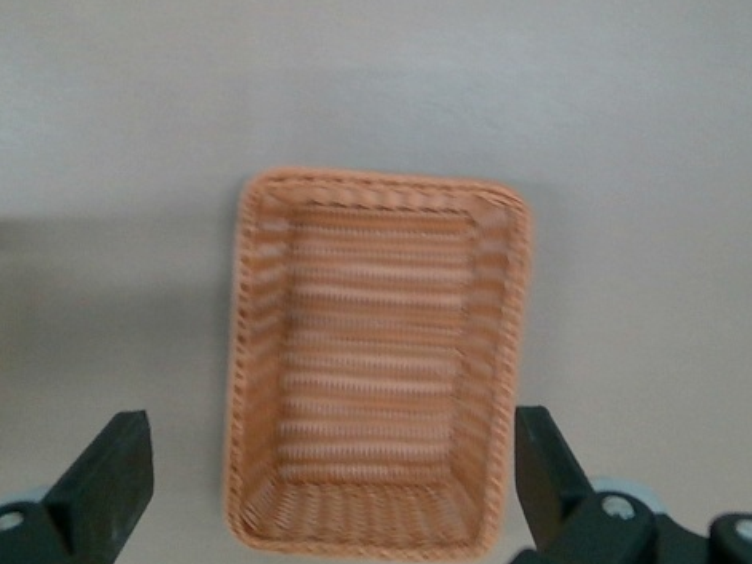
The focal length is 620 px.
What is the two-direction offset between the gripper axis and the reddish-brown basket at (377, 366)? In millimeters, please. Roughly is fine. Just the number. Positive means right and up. 17, -147
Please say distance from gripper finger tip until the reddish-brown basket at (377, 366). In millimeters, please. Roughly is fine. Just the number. 421
